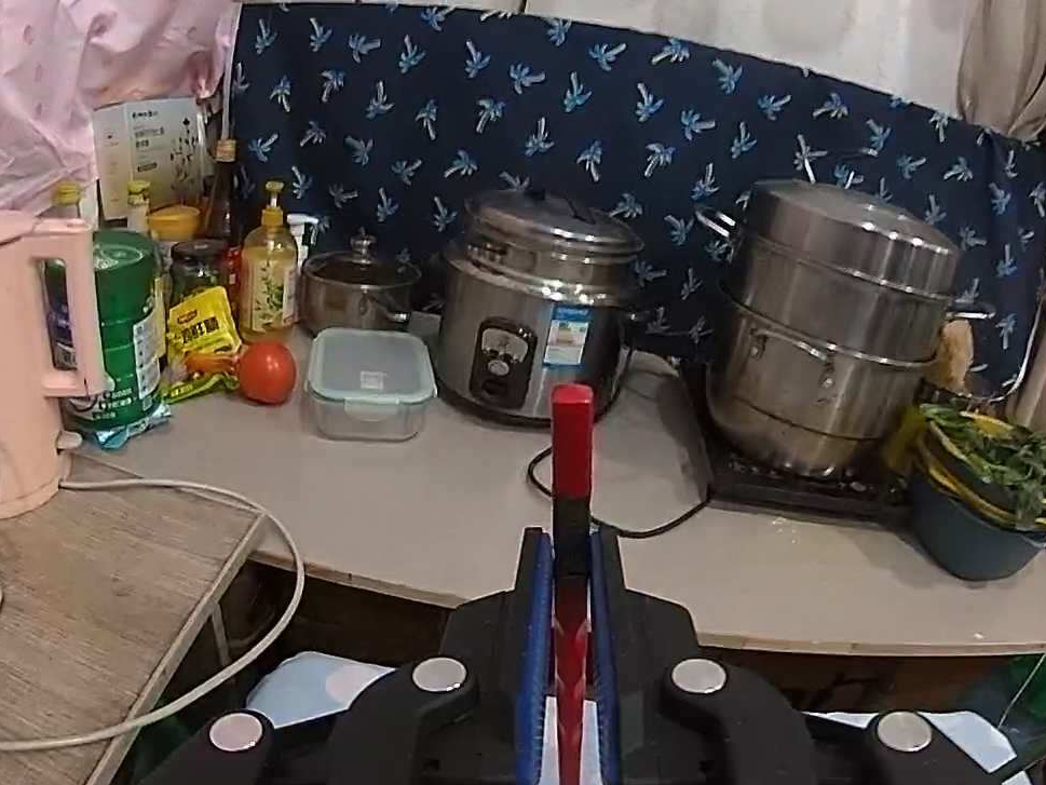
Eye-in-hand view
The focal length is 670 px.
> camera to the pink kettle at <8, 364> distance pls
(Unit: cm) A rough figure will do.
It's 39 cm away.
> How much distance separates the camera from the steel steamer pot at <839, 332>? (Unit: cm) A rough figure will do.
Around 67 cm.
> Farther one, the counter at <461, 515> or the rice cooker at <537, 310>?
The rice cooker is further.
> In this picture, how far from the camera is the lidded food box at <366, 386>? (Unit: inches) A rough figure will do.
It's roughly 28 in from the lens.
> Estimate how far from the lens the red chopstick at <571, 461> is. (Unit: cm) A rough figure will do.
The depth is 11 cm.
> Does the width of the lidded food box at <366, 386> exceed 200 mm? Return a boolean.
false
